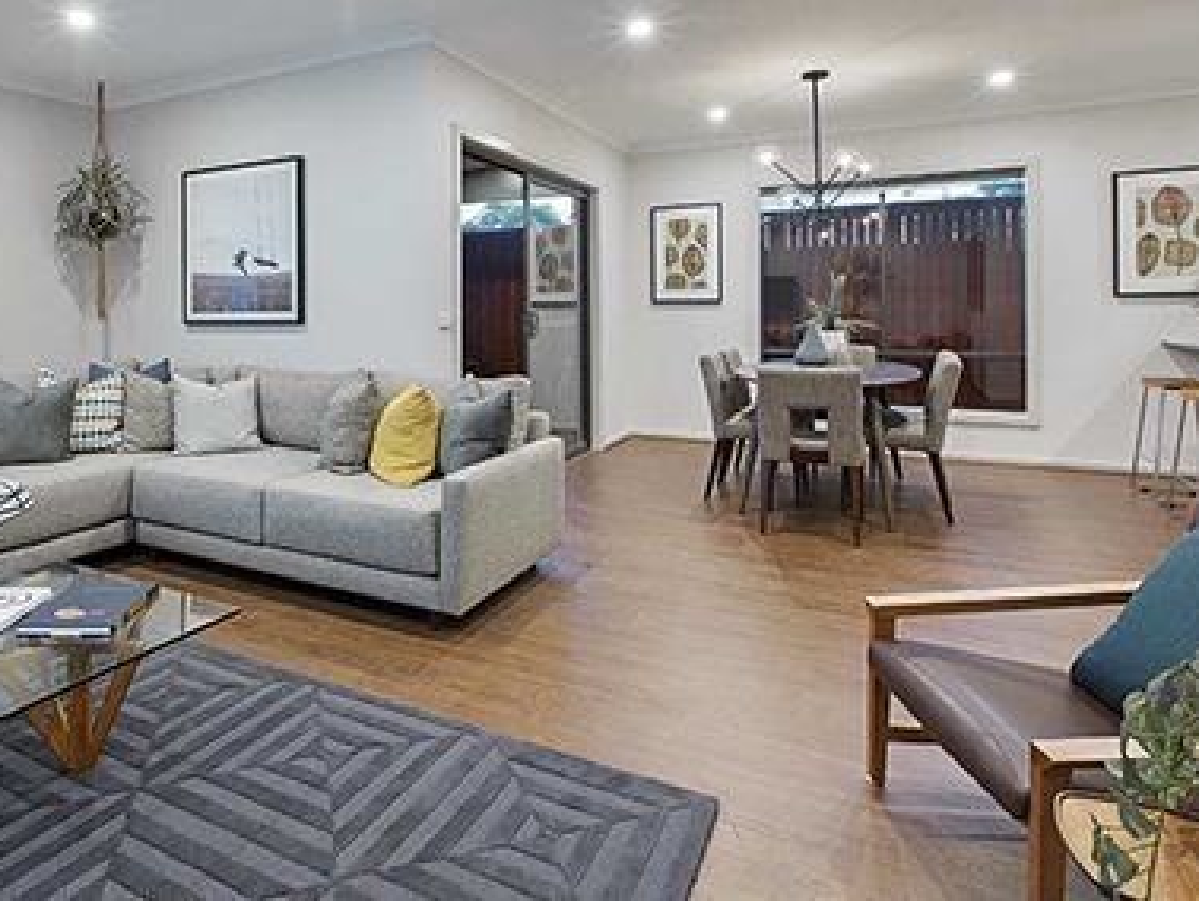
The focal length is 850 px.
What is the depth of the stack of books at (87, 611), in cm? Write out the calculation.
Endpoints: (15, 632), (159, 587)
Real size ≈ 40.0 cm
Size in pixels = √((159 − 15)² + (632 − 587)²) = 151 px
Distance = focal length × real size ÷ size in pixels = 850 × 40.0 ÷ 151 = 225.2 cm
